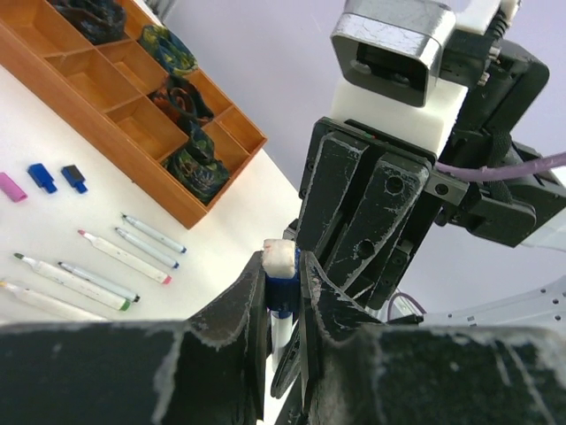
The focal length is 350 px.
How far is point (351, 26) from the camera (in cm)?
13.0
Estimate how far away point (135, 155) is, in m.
0.424
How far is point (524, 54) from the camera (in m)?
0.191
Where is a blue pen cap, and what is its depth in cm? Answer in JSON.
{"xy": [281, 291], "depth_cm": 12.0}
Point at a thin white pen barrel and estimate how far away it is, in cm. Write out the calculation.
Location: (89, 289)
Edges: (36, 265), (126, 306)
Size in pixels = √((126 − 36)² + (306 − 265)²) = 99 px
Physical size ≈ 9.1 cm
Distance = focal length × physical size / size in pixels = 350 × 9.1 / 99 = 32.2 cm
